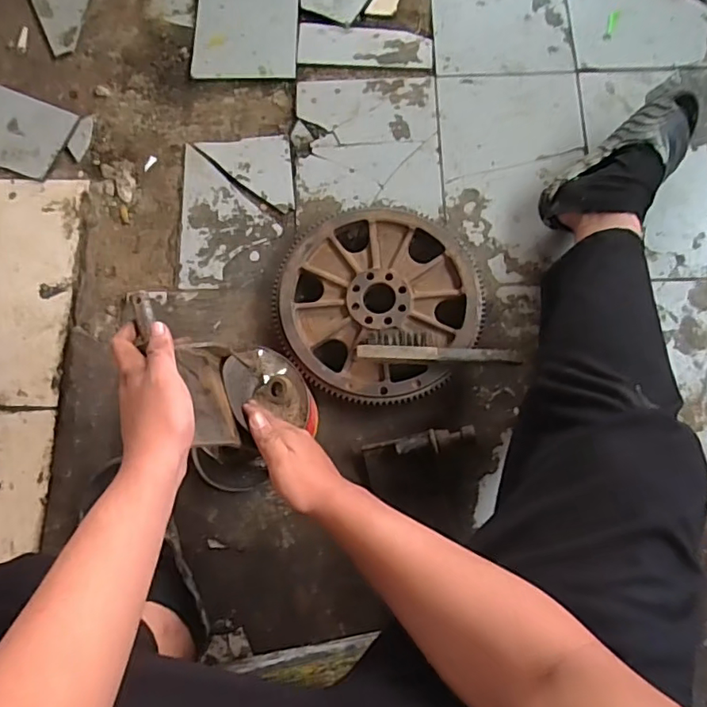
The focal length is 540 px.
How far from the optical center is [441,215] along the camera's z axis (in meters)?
0.871

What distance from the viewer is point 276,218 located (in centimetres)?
87.7

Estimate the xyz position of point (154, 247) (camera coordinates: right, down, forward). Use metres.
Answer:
(-0.325, -0.172, 0.878)

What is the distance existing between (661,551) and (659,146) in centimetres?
56.8

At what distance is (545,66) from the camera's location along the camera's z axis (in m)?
0.895

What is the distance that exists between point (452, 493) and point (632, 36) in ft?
2.633

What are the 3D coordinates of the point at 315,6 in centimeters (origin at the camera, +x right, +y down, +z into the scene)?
(-6.5, -59.7, 92.7)

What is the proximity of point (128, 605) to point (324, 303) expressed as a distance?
1.687ft

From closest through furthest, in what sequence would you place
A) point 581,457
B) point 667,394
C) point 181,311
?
point 581,457 → point 667,394 → point 181,311

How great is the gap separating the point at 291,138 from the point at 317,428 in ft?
1.594

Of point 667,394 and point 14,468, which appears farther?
point 14,468

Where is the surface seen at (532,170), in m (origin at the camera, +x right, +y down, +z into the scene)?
(0.288, -0.296, 0.869)

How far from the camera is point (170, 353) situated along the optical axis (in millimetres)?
467

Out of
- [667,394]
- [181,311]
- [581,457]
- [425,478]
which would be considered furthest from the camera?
[181,311]

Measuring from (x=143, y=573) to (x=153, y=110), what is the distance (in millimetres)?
788

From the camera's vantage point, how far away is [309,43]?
920mm

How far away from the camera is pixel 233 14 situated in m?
0.928

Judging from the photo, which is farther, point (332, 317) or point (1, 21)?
point (1, 21)

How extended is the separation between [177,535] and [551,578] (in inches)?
20.95

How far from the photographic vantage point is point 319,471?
54.8cm

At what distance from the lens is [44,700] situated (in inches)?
12.47

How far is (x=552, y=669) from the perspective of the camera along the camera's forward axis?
37.4 cm

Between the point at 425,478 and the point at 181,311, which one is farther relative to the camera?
the point at 181,311
